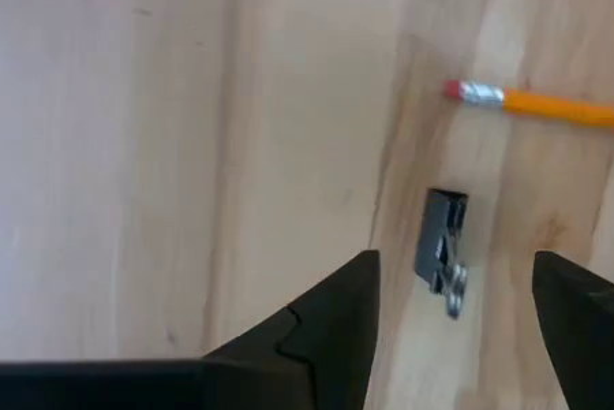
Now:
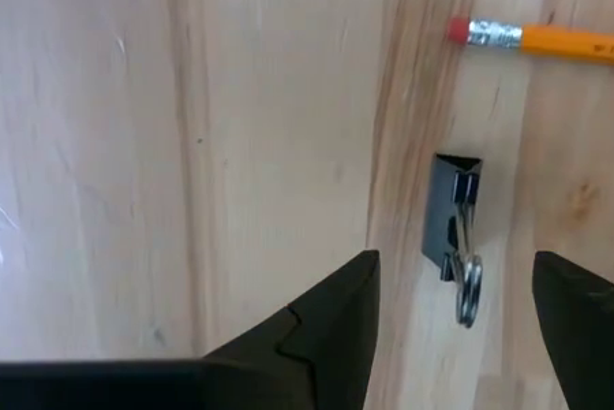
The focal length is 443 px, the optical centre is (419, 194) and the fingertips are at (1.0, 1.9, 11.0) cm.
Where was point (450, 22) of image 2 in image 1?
[448, 83]
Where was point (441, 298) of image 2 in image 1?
[429, 313]
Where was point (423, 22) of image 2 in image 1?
[426, 82]
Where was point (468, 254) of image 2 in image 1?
[457, 261]
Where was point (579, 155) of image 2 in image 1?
[547, 196]
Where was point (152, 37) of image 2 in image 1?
[208, 80]
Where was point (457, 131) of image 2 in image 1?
[448, 171]
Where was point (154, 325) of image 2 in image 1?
[169, 328]
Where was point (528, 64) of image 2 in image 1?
[508, 121]
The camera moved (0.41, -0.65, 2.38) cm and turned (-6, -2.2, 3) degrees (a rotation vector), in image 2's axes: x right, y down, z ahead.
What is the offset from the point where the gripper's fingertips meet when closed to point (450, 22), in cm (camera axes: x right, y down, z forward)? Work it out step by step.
Match in image 1: (448, 83)
Lens distortion: small
Corrected for the turn = (448, 83) rotated by (6, 2.2, -3) degrees = (459, 30)
Shift in x = 459 − 450 = 9 px, too small to triangulate
Depth ≈ 11.2 cm
Right of the camera = (x − centre x) × depth ÷ focal length = (450 − 419) × 11.2 ÷ 443 = 0.8 cm
Down from the camera = (y − centre y) × depth ÷ focal length = (22 − 194) × 11.2 ÷ 443 = -4.3 cm
From the fingertips = (right, down, depth) − fingertips = (0.8, -4.3, 11.2) − (1.0, 1.9, 11.0) = (-0.2, -6.2, 0.2) cm
Between the fingers? no
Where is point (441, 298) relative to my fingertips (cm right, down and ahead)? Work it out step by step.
Match in image 1: (429, 313)
Lens distortion: small
Corrected for the turn = (429, 313) rotated by (6, 2.2, -3) degrees = (451, 264)
Shift in y = 264 − 298 = -34 px
Pixels from centre = 264 − 194 = 70 px
Depth = (focal length × move down − pixels from centre × move ahead) ÷ shift = (443 × (-0.65) − 70 × 2.38) ÷ (-34) = (-287.95 − 166.6) ÷ (-34) = -454.55 ÷ (-34) = 13.4 cm
Right of the camera = (x − centre x) × depth ÷ focal length = (441 − 419) × 13.4 ÷ 443 = 0.7 cm
Down from the camera = (y − centre y) × depth ÷ focal length = (298 − 194) × 13.4 ÷ 443 = 3.1 cm
From the fingertips = (right, down, depth) − fingertips = (0.7, 3.1, 13.4) − (1.0, 1.9, 11.0) = (-0.3, 1.2, 2.4) cm
Between the fingers? no
